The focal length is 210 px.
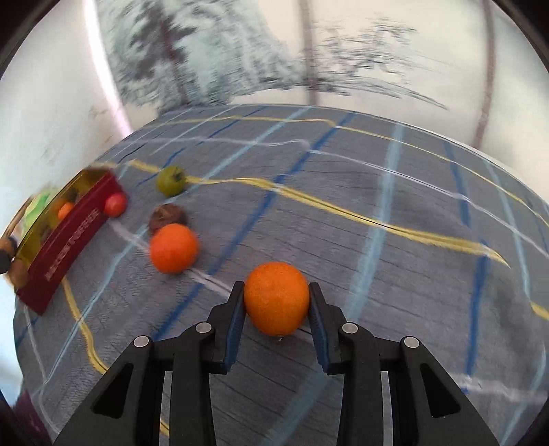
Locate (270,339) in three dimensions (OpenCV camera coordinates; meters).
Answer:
(-0.003, 0.066, 0.119)

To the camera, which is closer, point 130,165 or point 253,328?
point 253,328

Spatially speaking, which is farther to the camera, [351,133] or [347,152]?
[351,133]

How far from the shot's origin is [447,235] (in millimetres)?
148

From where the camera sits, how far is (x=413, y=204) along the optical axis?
17.7cm

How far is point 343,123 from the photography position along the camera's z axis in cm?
33.6

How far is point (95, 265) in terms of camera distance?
0.173 metres

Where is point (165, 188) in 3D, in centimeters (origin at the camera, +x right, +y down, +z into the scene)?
(-12.7, -5.0, 21.6)

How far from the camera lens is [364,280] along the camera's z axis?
0.138 metres

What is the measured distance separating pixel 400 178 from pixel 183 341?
0.835 ft

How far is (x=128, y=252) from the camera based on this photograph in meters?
0.179

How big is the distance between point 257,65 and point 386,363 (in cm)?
70.7

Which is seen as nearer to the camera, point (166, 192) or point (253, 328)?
point (253, 328)

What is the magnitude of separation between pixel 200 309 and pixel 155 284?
51mm

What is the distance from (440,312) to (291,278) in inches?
4.60

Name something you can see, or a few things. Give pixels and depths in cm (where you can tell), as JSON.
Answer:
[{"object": "red tin", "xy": [65, 240]}, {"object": "checked cloth", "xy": [377, 206], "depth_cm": 18.2}, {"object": "orange", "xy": [276, 297], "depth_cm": 9.7}]

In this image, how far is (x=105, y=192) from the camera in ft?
0.703

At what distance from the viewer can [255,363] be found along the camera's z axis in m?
0.109
